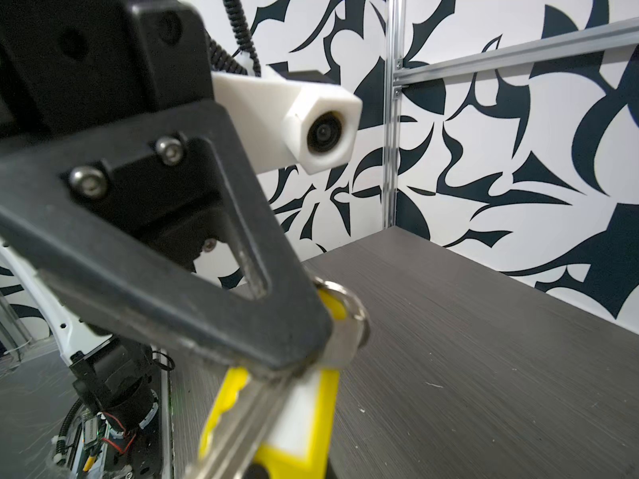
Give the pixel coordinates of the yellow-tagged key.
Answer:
[250,410]

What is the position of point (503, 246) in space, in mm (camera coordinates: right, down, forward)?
(415, 15, 670)

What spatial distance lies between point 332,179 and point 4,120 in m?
0.775

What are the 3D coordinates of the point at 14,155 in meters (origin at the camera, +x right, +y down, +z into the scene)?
(-0.071, -0.018, 0.055)

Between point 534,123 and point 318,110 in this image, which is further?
point 534,123

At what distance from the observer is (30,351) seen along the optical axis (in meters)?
0.506

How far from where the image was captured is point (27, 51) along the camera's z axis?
5.3cm

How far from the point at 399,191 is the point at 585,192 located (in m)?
0.430

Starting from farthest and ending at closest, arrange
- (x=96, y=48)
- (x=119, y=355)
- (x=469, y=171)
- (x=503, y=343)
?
(x=469, y=171), (x=503, y=343), (x=119, y=355), (x=96, y=48)

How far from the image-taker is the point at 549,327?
51.2cm

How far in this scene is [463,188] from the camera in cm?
71.9

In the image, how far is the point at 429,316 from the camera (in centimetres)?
54.8

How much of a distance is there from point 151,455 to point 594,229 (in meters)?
0.786

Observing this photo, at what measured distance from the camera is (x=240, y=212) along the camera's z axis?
6.6cm

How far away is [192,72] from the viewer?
0.258 feet

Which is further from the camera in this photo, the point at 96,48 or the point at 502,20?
the point at 502,20

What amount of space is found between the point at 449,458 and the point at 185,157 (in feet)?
1.397

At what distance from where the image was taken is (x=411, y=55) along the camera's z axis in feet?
2.438
